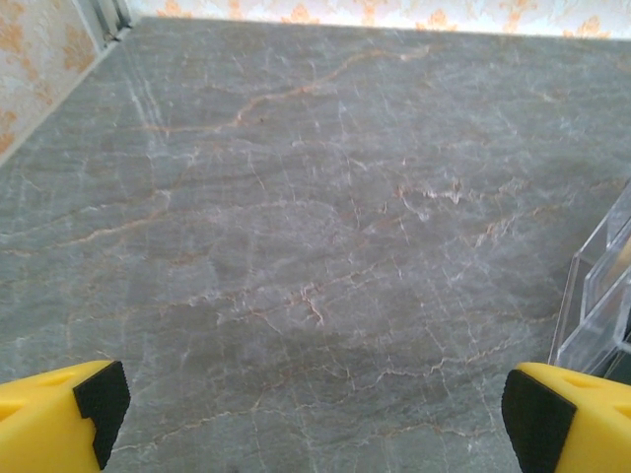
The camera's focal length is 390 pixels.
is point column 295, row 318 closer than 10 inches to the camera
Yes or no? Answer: Yes
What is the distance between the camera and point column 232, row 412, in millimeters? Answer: 161
